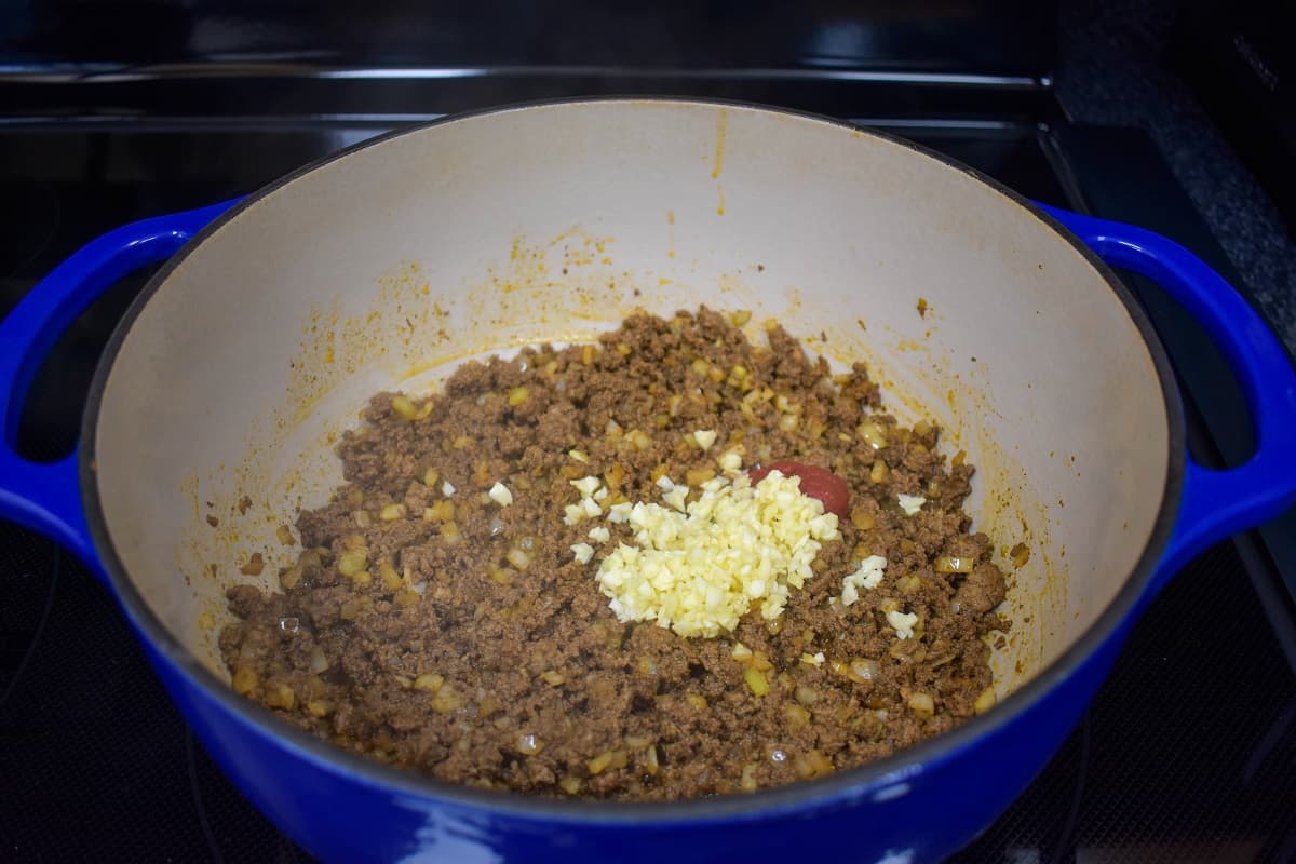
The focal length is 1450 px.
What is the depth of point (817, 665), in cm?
49.7
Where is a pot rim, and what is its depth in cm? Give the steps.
Pixel: (647, 811)
Endpoints: (110, 570), (1160, 554)
Span in the image = √((1160 − 110)² + (570 − 554)²) = 1050 px
Real span ≈ 25.5 cm
Distance from the camera = focal length × real span / span in the image = 1450 × 25.5 / 1050 = 35.2 cm
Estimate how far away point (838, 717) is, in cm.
47.8
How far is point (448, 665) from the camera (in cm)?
49.2
